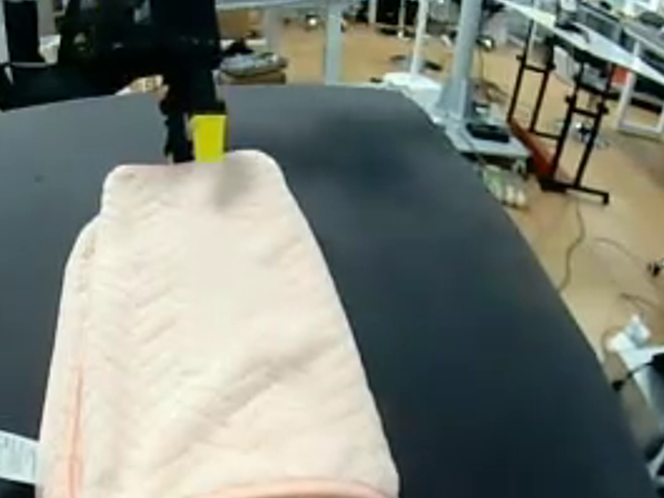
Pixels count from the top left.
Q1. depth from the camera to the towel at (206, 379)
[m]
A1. 0.265 metres.

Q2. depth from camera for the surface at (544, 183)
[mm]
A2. 2247 millimetres.

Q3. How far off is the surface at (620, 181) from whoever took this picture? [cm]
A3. 254.8 centimetres.

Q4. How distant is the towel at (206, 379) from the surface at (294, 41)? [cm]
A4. 353.4 centimetres.

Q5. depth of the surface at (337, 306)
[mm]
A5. 327 millimetres.

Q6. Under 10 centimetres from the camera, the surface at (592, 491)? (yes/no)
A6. No.

